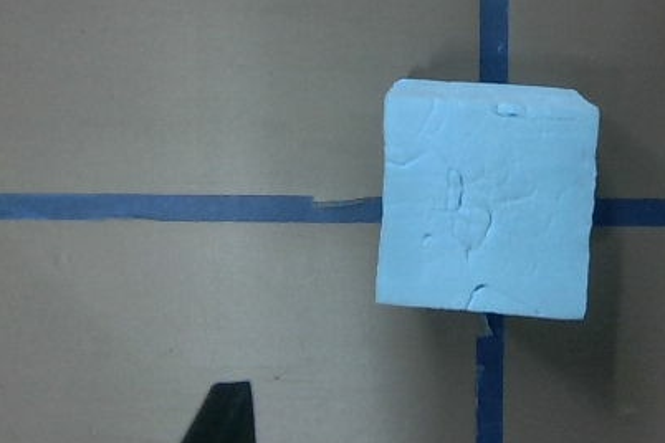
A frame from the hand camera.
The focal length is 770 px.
Camera frame question: should the TCP go up or down to point at the top block located at <490, 162>?
up

Is the top block located at <490, 162> left or right of the gripper, and by how much (millimetres)? Leave out the unit. Count right as positive.
5

How far back from the lens is the top block located at <490, 162> (millimetres)? Leave out the unit.
207

